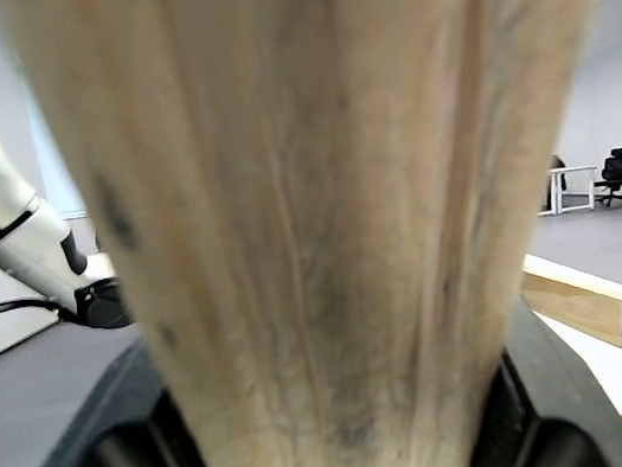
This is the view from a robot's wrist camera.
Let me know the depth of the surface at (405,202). About 60mm.
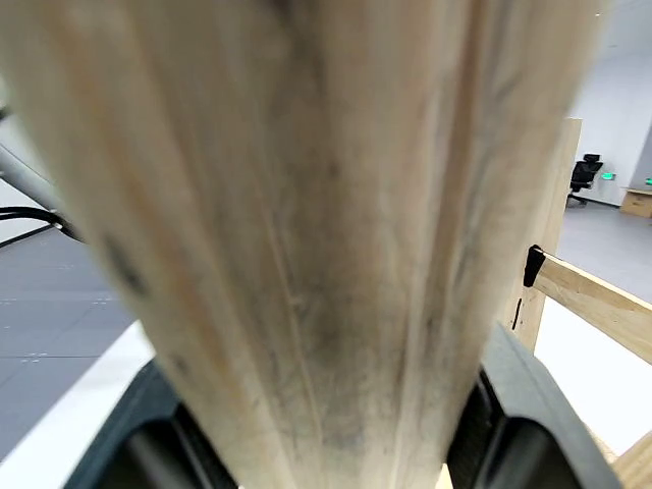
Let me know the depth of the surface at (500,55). About 55mm.
